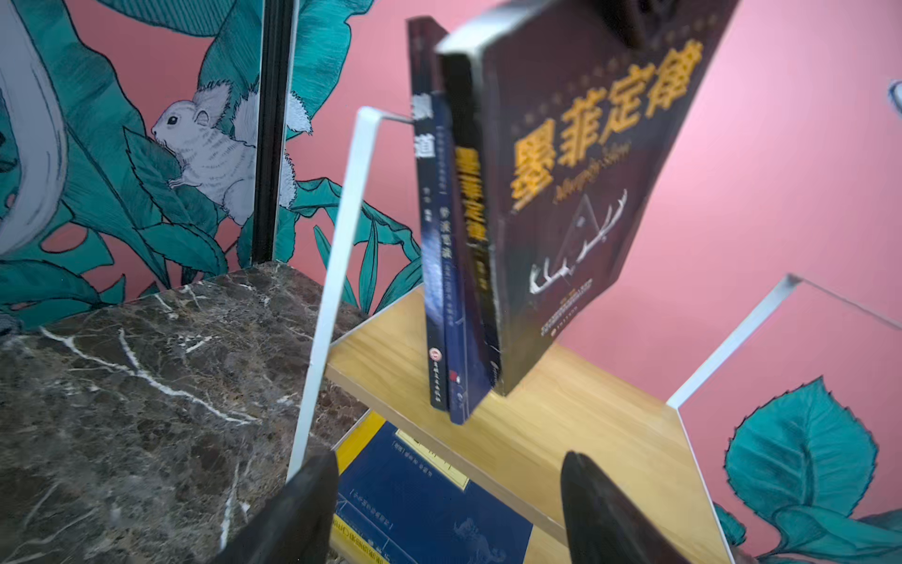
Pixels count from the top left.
**In a horizontally flipped copy of this photo, which side of the blue book at pixel (415, 513) would the black book at pixel (571, 79) be on: left or right?**
left

**In the camera's view, which way, left or right, should the black book at pixel (571, 79) be pushed to move it away from the gripper?**
right

**If a fog effect that thickens with distance were added to this image, which of the black book at pixel (571, 79) or the blue book at pixel (415, 513) would stay more clearly visible?**
the black book

